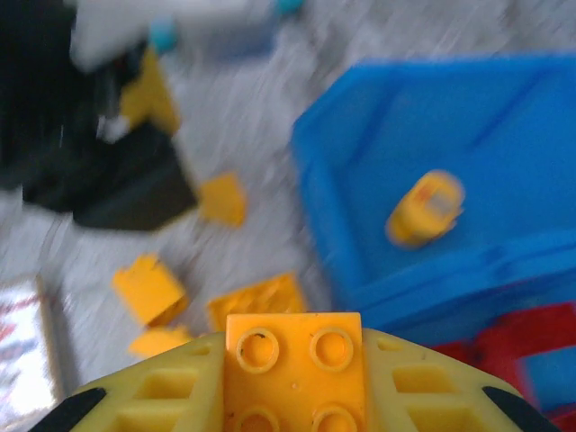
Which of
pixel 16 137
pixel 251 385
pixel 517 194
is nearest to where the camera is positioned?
pixel 251 385

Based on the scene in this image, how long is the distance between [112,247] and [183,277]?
0.06 meters

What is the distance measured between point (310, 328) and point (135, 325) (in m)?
0.21

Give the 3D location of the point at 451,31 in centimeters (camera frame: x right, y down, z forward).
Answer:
(21.7, -24.7, 46.6)

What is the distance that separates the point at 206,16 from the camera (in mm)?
134

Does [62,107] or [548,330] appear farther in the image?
[548,330]

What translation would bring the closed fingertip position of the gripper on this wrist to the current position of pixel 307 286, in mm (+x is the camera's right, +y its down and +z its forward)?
(13, 20, 185)

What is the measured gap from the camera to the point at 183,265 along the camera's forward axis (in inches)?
10.70

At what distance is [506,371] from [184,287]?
23.5 centimetres

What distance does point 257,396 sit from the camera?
0.07 meters

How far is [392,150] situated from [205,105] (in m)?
0.18

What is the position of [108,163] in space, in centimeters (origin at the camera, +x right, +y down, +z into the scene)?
(-7.7, -2.3, 14.8)

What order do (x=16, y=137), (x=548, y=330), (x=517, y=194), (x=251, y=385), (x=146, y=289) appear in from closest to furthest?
(x=251, y=385) → (x=16, y=137) → (x=146, y=289) → (x=548, y=330) → (x=517, y=194)

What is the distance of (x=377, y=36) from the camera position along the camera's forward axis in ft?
1.43

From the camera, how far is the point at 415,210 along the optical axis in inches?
11.11

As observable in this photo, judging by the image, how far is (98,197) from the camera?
0.512ft

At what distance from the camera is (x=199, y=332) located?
0.823 ft

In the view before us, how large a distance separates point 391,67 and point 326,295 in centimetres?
17.3

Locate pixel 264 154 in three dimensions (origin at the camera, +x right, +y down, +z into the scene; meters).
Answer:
(-0.023, -0.058, 0.330)

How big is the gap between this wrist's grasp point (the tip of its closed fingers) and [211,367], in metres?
0.03

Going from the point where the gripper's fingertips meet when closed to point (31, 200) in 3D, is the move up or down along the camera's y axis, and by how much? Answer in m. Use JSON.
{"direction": "up", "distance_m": 0.042}

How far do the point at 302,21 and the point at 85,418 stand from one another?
464mm

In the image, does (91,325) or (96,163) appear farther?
(91,325)

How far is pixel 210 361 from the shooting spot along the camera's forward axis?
0.240ft

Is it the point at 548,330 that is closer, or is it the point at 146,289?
the point at 146,289

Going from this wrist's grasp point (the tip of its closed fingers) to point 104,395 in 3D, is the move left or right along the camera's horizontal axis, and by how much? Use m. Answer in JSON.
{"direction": "left", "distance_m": 0.034}

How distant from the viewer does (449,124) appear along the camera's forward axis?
0.30 meters
